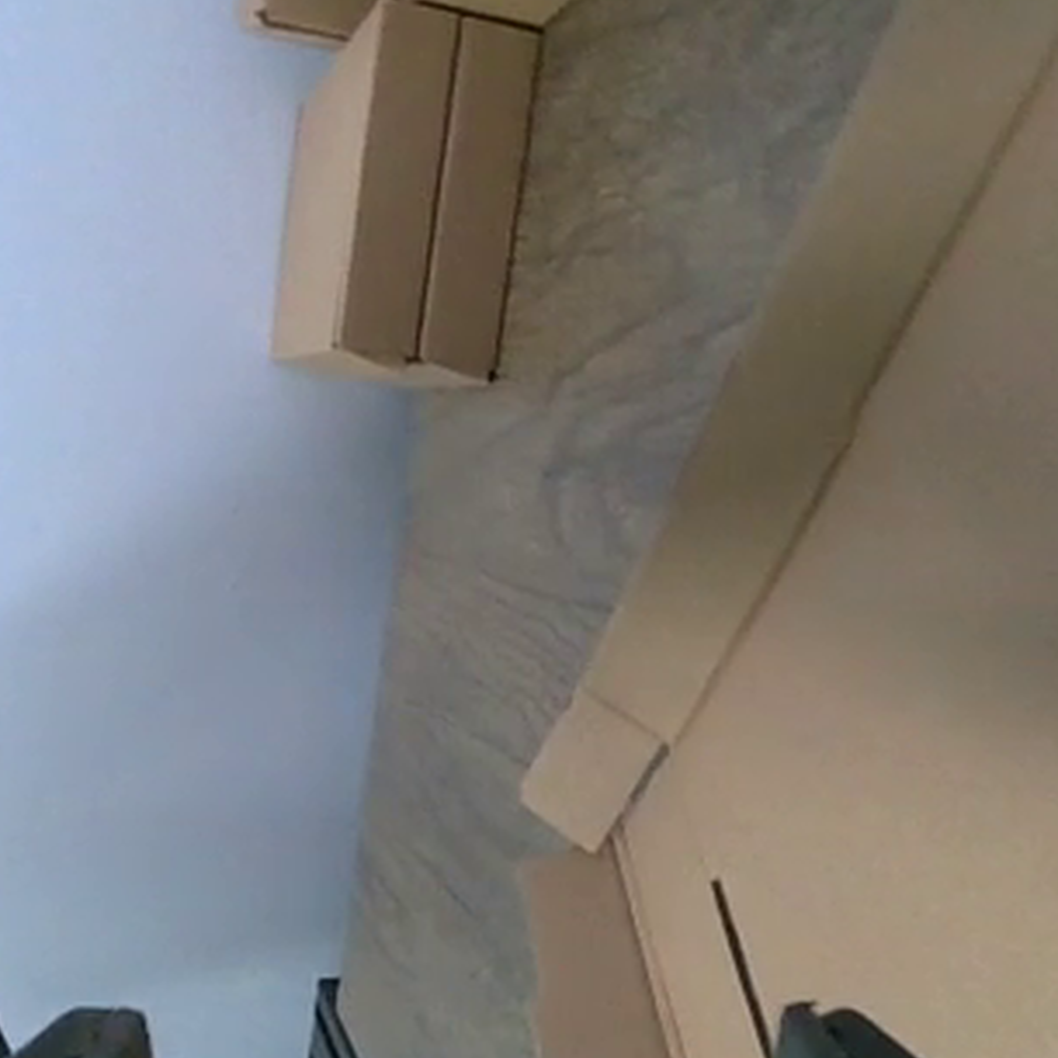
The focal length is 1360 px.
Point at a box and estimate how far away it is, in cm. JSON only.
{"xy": [421, 116], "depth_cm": 51.5}
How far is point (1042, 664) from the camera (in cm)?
22.3
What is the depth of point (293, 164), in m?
0.690
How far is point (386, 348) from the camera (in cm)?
52.6
